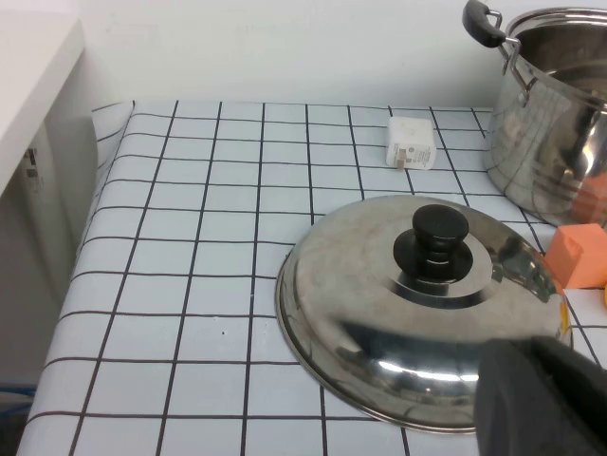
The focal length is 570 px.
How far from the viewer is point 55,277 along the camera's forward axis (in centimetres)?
79.0

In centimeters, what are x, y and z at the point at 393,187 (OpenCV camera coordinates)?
(8.7, -4.5, 53.6)

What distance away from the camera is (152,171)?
53.4 centimetres

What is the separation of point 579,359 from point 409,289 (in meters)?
0.26

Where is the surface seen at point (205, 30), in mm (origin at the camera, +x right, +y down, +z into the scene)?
(-103, -224, 628)

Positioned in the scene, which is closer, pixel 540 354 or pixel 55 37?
pixel 540 354

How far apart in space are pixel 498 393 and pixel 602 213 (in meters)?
0.44

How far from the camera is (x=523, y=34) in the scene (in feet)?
1.75

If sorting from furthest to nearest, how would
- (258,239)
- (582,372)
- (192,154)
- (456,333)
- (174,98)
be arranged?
(174,98) → (192,154) → (258,239) → (456,333) → (582,372)

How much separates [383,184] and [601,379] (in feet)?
1.50

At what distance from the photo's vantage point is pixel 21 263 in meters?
0.79

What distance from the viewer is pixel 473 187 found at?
54.5cm

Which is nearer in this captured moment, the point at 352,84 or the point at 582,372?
the point at 582,372

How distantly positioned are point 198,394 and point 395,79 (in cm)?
46.1

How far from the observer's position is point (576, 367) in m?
0.10

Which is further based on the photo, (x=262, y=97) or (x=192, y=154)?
(x=262, y=97)

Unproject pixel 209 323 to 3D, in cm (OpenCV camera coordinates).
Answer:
(-6.2, 5.9, 38.9)

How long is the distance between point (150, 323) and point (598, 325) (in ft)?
1.03

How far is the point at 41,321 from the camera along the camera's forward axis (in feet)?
2.81

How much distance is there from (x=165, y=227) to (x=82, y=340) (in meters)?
0.12

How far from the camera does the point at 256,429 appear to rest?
32.8 centimetres

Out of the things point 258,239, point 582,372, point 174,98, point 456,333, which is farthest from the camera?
point 174,98

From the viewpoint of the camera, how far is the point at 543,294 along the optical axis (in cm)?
38.0
